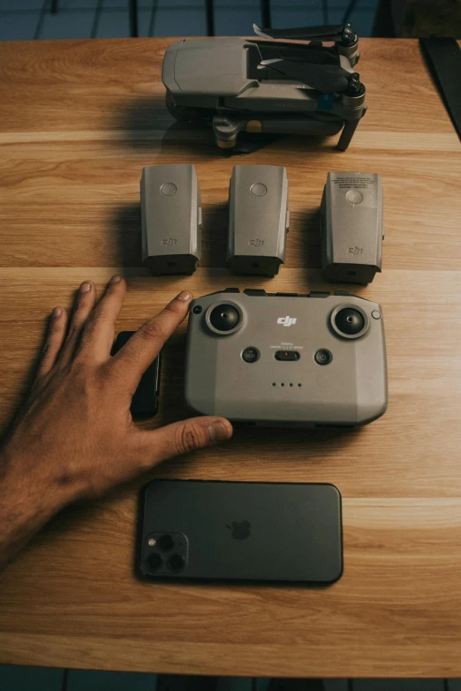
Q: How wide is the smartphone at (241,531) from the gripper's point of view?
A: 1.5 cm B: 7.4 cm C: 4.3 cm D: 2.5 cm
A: B
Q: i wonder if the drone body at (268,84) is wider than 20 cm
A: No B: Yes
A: A
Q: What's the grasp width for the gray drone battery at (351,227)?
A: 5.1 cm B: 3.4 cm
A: A
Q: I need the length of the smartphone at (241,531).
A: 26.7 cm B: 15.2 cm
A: B
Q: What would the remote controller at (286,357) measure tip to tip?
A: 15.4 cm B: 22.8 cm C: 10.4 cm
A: A
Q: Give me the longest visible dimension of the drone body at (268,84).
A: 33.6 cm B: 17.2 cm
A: B
